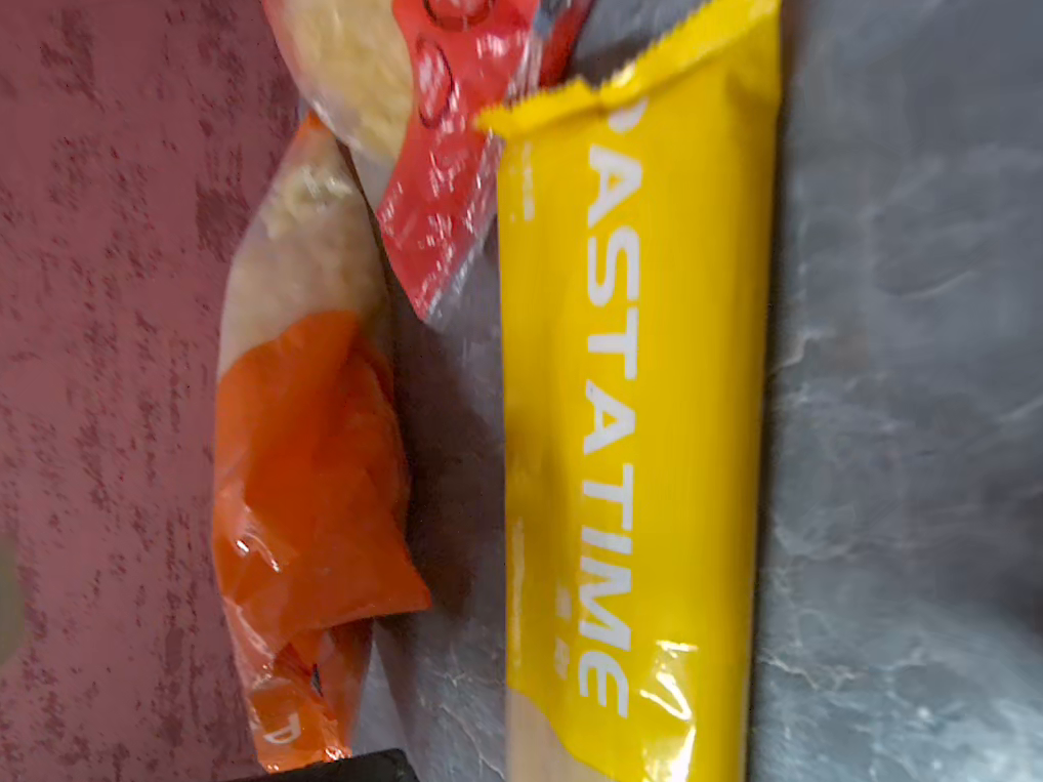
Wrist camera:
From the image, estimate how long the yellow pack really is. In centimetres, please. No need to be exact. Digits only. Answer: 15
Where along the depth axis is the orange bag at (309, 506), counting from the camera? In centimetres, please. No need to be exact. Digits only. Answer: 24
